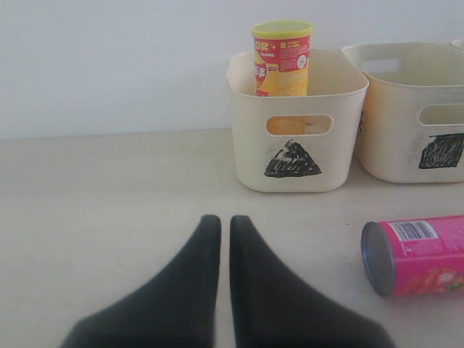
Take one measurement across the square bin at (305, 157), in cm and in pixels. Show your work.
Physical size: about 15.8 cm
Edge pixels: (232, 124), (359, 119)
Size in pixels = sqrt((359 - 232)^2 + (124 - 119)^2) = 127 px
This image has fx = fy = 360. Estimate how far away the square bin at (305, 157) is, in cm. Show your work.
Distance = focal length * physical size / size in pixels = 360 * 15.8 / 127 = 44.8 cm
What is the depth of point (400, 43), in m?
0.622
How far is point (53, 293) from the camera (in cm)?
35.6
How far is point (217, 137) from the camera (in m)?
0.666
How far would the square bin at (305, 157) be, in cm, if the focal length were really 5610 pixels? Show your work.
Distance = focal length * physical size / size in pixels = 5610 * 15.8 / 127 = 697.9 cm
